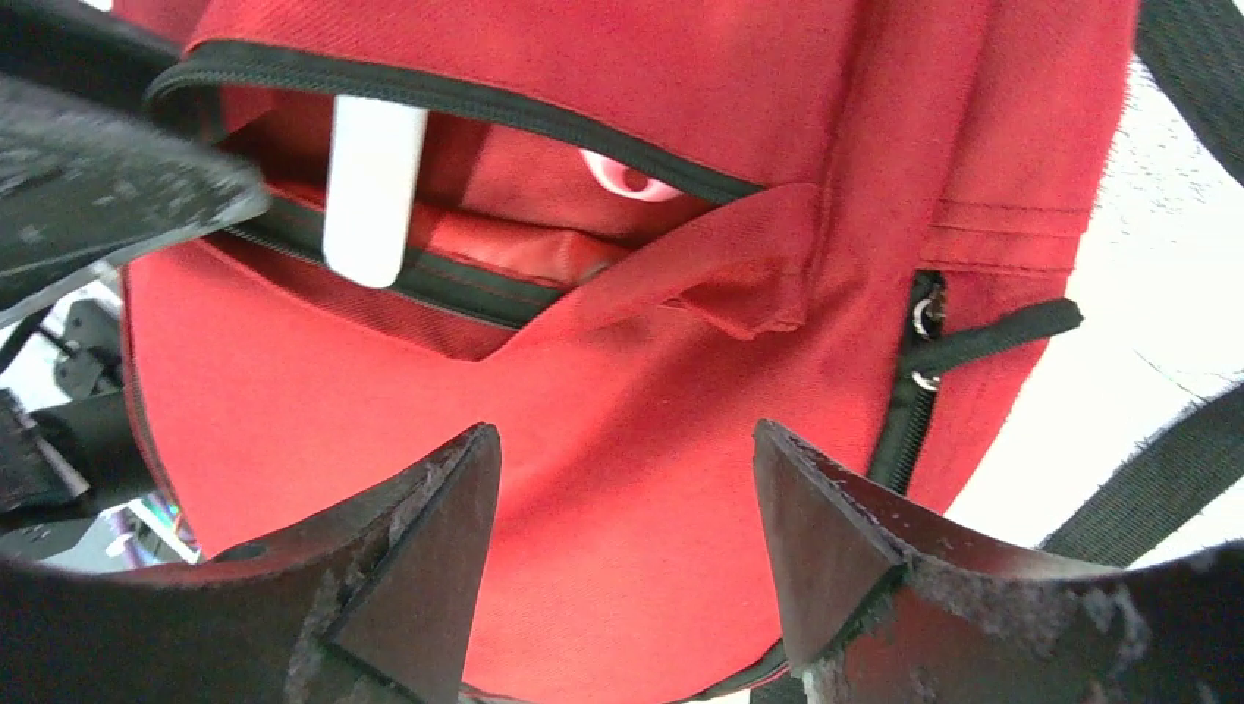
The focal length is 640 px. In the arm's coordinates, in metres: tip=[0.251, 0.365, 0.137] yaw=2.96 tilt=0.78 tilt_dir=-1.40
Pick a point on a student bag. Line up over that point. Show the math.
Student bag: pixel (616, 382)
Going straight down, the gripper lands at: (678, 395)
Offset right in the image ≈ -0.020 m
Offset up in the image ≈ 0.003 m
Image right, in the arm's axes = (cos(yaw), sin(yaw)) = (cos(2.96), sin(2.96)) = (-0.984, 0.181)
Image up, in the arm's axes = (-sin(yaw), cos(yaw)) = (-0.181, -0.984)
Move = offset right × image right + offset up × image up = -0.020 × (-0.984, 0.181) + 0.003 × (-0.181, -0.984) = (0.019, -0.007) m
Target = tip + move = (0.251, 0.365) + (0.019, -0.007) = (0.270, 0.358) m
Distance to move = √(0.019² + (-0.007)²) = 0.02025 m
Lined up before moving (within 0.02 m)? 0.02025 ≥ 0.02, so no
